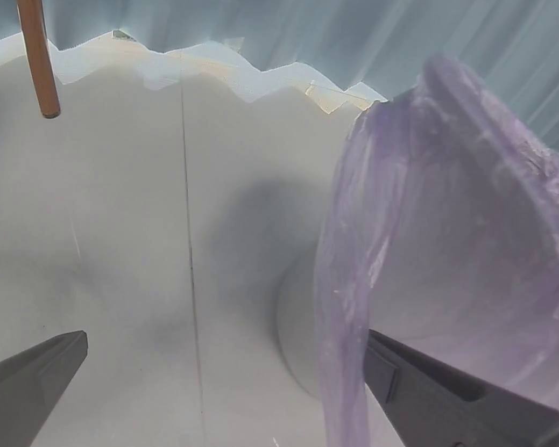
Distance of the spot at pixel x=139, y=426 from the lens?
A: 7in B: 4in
A
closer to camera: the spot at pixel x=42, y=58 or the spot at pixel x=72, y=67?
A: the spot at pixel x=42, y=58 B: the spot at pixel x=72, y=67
A
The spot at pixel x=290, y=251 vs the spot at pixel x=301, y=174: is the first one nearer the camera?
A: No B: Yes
B
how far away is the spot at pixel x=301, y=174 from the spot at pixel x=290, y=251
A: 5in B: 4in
A
